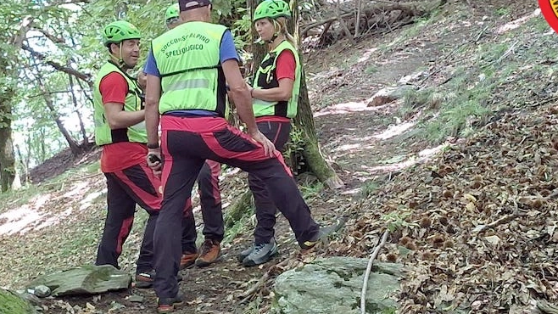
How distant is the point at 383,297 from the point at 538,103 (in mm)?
4234

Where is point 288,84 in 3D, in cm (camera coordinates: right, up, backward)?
(8, 62, -519)

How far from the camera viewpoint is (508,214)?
4.28 meters

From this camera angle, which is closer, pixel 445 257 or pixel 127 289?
pixel 445 257

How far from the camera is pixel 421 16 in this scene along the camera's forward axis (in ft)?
50.9

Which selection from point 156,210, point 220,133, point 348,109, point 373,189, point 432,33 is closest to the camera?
point 220,133

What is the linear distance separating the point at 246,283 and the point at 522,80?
16.3 ft

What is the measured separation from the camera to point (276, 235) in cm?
609

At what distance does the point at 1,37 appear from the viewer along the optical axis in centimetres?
783

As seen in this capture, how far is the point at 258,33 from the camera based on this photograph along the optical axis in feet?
19.1

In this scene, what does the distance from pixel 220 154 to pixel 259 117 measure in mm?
970

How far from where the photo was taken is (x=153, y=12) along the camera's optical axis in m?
8.56

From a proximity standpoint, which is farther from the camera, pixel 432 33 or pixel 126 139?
pixel 432 33

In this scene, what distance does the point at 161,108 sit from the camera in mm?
4531

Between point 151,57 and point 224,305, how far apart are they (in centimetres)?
201

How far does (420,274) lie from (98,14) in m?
8.30

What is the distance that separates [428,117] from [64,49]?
10545mm

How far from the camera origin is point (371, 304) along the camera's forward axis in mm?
3320

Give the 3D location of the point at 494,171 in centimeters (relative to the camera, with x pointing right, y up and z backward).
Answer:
(183, -12, -521)

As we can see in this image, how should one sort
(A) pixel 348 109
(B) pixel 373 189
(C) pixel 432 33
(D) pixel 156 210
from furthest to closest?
(C) pixel 432 33 > (A) pixel 348 109 > (B) pixel 373 189 > (D) pixel 156 210

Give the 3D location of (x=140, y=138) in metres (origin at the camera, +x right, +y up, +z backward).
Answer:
(-1.19, 0.16, -5.18)

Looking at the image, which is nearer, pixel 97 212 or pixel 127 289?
pixel 127 289

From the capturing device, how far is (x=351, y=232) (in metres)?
4.85
